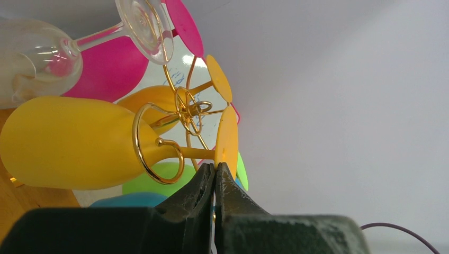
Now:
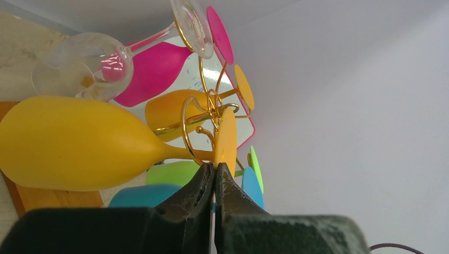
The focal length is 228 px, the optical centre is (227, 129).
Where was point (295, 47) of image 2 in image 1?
[275, 29]
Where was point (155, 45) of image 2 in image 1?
[111, 40]
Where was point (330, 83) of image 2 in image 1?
[313, 65]
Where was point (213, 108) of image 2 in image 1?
[183, 107]
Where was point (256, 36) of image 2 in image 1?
[233, 19]
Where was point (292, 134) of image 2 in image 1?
[277, 119]
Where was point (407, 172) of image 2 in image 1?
[391, 149]
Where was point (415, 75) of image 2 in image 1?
[396, 52]
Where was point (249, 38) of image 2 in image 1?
[226, 22]
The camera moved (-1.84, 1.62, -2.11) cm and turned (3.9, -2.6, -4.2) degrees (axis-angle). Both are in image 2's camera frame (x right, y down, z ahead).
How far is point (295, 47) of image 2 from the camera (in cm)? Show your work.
Same point in image 1: (275, 29)
Lens distortion: small
Corrected for the turn = (275, 29) rotated by (-3.9, 2.6, 4.2) degrees = (291, 50)
Parallax in x = 291 − 295 = -4 px, too small to triangulate
Estimated depth ≈ 71.1 cm
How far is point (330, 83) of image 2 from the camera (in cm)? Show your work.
Same point in image 1: (313, 65)
Lens distortion: small
Corrected for the turn = (313, 65) rotated by (-3.9, 2.6, 4.2) degrees = (327, 87)
Parallax in y = 87 − 83 = 4 px, too small to triangulate
Estimated depth ≈ 69.6 cm
